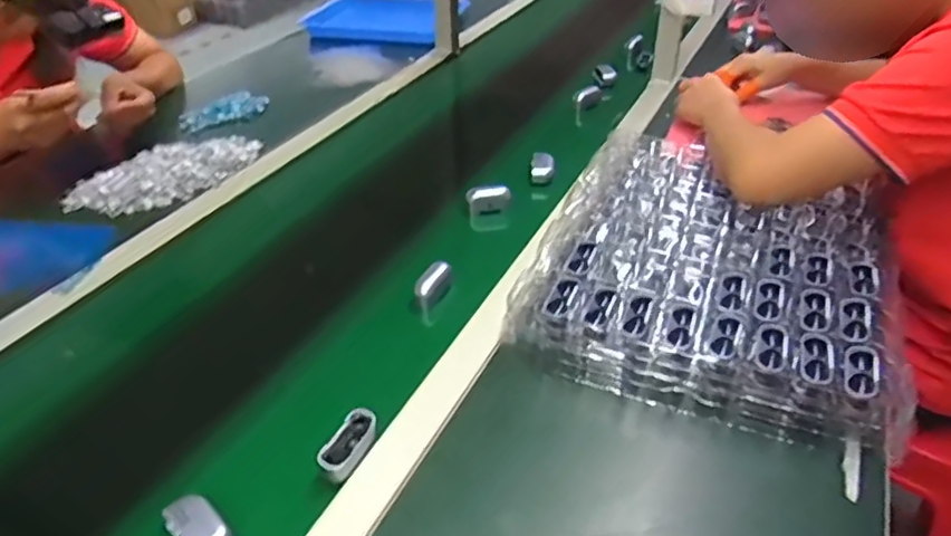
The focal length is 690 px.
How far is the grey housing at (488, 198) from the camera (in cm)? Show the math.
Edges: (466, 201), (511, 196)
Actual size ~ 5.9 cm
Size in pixels = sqrt((511 - 466)**2 + (201 - 196)**2) = 45 px
Depth = focal length * actual size / size in pixels = 690 * 5.9 / 45 = 90.5 cm
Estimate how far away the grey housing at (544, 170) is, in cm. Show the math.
Edges: (541, 151), (541, 185)
Actual size ~ 4.7 cm
Size in pixels = 185 - 151 = 34 px
Depth = focal length * actual size / size in pixels = 690 * 4.7 / 34 = 95.4 cm
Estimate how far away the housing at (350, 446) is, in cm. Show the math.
Edges: (374, 412), (323, 476)
Actual size ~ 6.7 cm
Size in pixels = sqrt((374 - 323)**2 + (476 - 412)**2) = 82 px
Depth = focal length * actual size / size in pixels = 690 * 6.7 / 82 = 56.4 cm
